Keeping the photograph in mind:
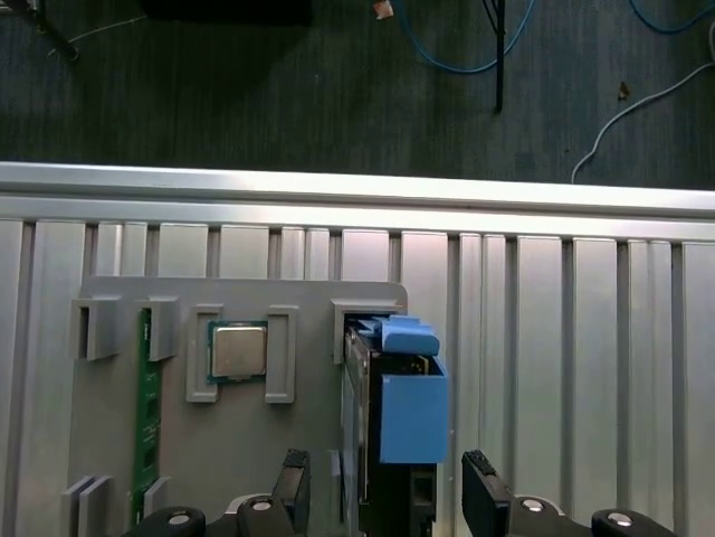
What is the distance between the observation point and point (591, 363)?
0.298 metres

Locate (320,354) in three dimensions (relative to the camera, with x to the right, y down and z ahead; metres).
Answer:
(-0.024, 0.051, 0.279)

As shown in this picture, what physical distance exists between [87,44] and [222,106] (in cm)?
38.0

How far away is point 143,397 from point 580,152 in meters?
1.222

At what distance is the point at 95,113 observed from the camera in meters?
1.100

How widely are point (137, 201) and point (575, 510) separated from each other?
35.3 centimetres

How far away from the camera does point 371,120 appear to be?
3.701ft

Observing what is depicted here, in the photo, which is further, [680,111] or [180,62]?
[680,111]

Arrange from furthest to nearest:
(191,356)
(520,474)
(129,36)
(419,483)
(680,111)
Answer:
(680,111)
(129,36)
(520,474)
(191,356)
(419,483)

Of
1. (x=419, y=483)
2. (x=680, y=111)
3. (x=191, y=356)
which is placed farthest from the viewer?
(x=680, y=111)

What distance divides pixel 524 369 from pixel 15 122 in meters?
1.330

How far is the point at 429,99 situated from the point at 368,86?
0.162m

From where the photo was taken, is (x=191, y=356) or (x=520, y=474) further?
(x=520, y=474)

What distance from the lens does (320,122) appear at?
112.1 cm

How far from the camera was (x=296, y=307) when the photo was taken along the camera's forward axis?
278 mm

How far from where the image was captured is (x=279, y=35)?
1.127m

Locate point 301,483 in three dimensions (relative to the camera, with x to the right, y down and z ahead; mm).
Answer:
(-14, 53, 112)

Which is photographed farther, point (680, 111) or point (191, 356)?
point (680, 111)

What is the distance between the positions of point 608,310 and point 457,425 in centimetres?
13.0

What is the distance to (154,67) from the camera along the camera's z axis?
1.110 m

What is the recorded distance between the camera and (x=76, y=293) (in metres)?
0.278

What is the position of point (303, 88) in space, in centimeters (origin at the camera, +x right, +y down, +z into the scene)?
(-13.9, -47.0, 112.3)

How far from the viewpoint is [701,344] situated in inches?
11.93
